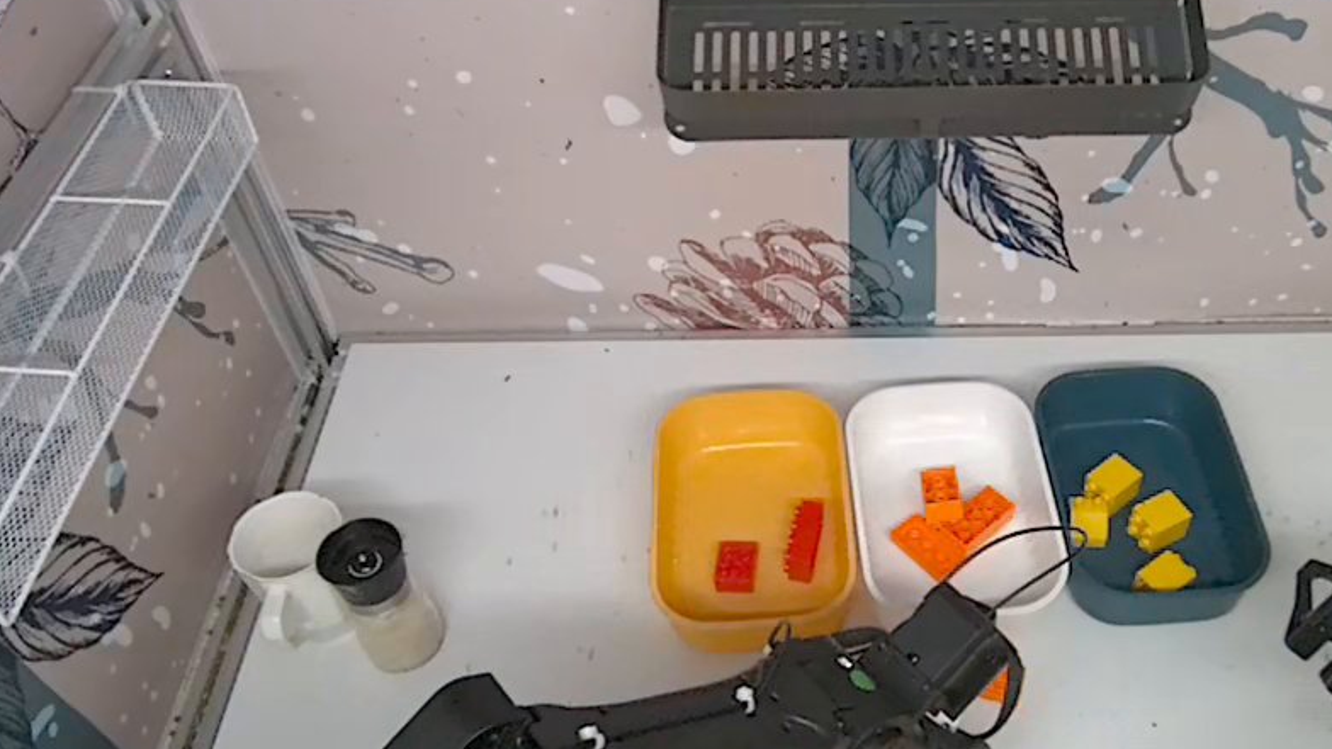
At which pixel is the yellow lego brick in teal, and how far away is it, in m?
(1115, 483), 1.075 m
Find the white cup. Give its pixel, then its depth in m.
(276, 544), 0.958 m
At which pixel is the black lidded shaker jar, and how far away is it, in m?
(366, 557), 0.930 m
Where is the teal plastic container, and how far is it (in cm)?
(1162, 517), 105.6 cm
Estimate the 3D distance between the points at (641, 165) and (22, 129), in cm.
47.5
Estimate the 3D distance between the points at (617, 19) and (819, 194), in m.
0.24
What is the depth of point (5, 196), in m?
0.82
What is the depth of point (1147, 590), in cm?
100.5
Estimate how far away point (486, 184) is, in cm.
114.7
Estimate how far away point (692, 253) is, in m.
1.21
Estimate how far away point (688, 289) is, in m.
1.24
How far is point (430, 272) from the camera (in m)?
1.23
